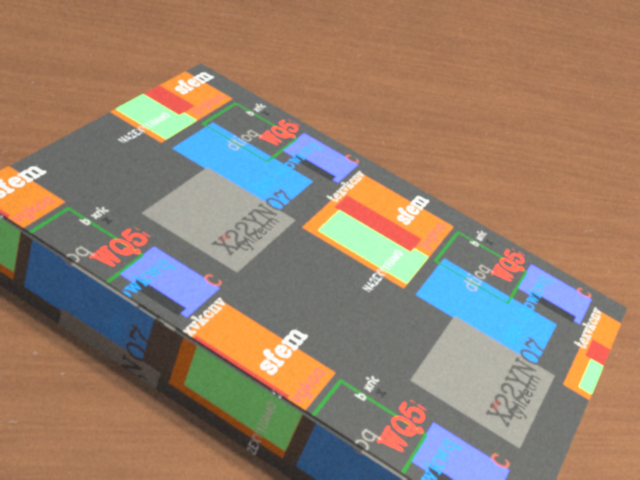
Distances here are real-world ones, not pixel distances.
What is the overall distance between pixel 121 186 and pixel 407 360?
11.2 cm

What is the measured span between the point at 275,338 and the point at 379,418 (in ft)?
0.131

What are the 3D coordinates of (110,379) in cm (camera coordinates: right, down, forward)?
(-6.5, 4.3, 29.9)

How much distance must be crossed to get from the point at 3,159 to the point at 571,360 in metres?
0.219

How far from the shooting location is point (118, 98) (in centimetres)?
41.8

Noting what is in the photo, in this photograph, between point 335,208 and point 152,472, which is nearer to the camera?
point 152,472

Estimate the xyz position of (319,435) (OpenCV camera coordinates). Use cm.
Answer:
(0.0, 5.6, 27.7)

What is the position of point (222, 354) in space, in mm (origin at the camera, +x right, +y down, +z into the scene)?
(-29, 33, 283)

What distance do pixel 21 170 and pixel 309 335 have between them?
11.0 centimetres

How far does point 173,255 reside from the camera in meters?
0.310

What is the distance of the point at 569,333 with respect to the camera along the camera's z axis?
0.344 meters

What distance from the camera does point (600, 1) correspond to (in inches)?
28.07

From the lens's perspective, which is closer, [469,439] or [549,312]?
[469,439]

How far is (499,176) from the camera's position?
0.469 m

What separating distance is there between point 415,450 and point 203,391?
66mm

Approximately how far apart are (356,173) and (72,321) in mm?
130

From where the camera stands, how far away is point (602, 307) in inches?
14.28

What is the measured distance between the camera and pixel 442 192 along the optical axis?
442mm

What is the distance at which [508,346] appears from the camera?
32.7 cm

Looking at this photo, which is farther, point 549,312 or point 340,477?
point 549,312

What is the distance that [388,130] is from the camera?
47.0 cm
